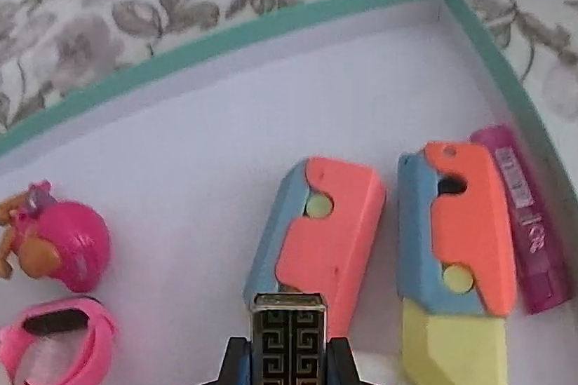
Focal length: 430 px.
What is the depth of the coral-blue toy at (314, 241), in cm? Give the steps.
True span: about 4.2 cm
Edge pixels: (265, 227), (369, 257)
Span in pixels = sqrt((369 - 265)^2 + (257 - 227)^2) = 108 px
Distance from the camera = focal length * true span / span in pixels = 430 * 4.2 / 108 = 16.7 cm
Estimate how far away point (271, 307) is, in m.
0.11
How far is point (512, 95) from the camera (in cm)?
16.0
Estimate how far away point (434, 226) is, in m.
0.14
